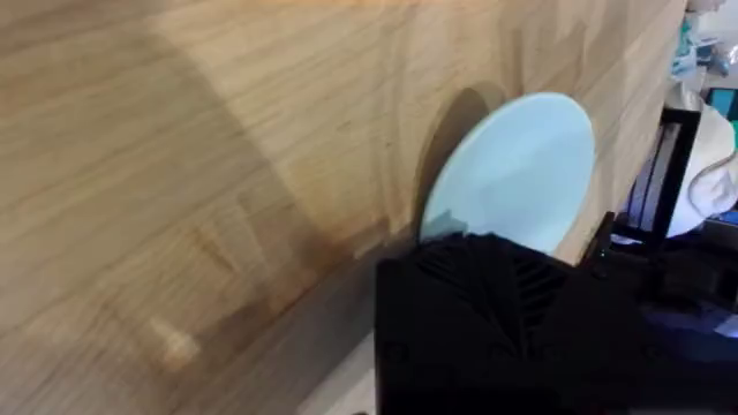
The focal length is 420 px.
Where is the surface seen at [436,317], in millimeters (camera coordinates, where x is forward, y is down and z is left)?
(139, 35, -23)

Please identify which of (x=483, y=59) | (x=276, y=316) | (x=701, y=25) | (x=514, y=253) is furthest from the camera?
(x=701, y=25)

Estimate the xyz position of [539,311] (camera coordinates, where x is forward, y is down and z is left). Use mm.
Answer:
(140, 33, -58)

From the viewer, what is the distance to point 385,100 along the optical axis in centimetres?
15.2

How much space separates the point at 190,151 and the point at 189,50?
0.023 metres

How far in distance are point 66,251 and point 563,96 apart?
0.190 metres

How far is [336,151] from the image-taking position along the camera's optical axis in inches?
5.42

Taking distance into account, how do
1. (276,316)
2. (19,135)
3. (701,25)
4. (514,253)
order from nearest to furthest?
(19,135)
(276,316)
(514,253)
(701,25)

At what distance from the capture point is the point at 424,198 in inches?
7.22

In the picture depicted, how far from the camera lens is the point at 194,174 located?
0.333 feet

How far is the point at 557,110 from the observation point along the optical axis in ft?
0.625

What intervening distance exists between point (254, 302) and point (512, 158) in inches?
5.28

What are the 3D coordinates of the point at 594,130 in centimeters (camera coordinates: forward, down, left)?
(42.4, -8.2, -23.1)

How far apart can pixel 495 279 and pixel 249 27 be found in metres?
0.121

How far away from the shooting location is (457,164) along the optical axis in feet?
0.637

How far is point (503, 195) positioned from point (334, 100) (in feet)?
0.353

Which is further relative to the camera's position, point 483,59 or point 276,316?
point 483,59

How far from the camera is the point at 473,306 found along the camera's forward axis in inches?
5.69

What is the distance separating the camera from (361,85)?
13.9 cm

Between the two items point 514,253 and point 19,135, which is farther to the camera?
point 514,253

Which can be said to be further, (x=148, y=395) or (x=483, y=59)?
(x=483, y=59)

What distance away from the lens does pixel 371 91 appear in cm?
14.4

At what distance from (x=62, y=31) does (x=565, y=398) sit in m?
0.130
